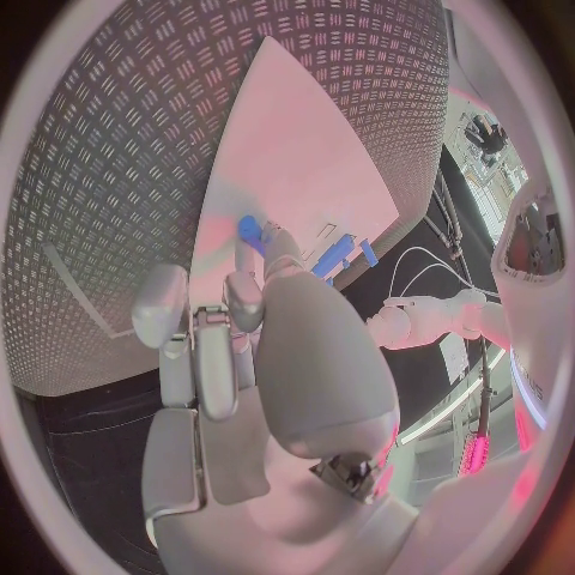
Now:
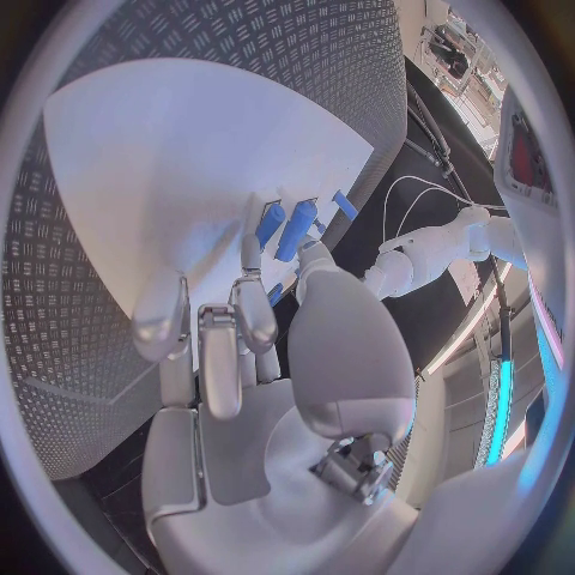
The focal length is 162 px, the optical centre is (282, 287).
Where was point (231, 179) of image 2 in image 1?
[318, 193]
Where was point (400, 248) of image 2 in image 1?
[402, 307]
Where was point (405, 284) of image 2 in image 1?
[401, 339]
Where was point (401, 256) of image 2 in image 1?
[402, 313]
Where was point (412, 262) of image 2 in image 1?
[411, 321]
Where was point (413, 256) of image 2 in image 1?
[413, 317]
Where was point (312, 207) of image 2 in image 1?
[351, 243]
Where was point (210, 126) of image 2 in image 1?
[327, 153]
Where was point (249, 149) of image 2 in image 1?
[335, 180]
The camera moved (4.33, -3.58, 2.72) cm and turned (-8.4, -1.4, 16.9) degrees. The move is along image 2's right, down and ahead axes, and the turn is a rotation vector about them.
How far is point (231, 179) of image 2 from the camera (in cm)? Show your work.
Match in image 1: (318, 193)
Lens distortion: too large to triangulate
Depth by eye: about 9.1 cm
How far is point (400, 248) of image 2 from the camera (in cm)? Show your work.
Match in image 1: (402, 307)
Lens distortion: too large to triangulate
Depth by eye: about 31.9 cm
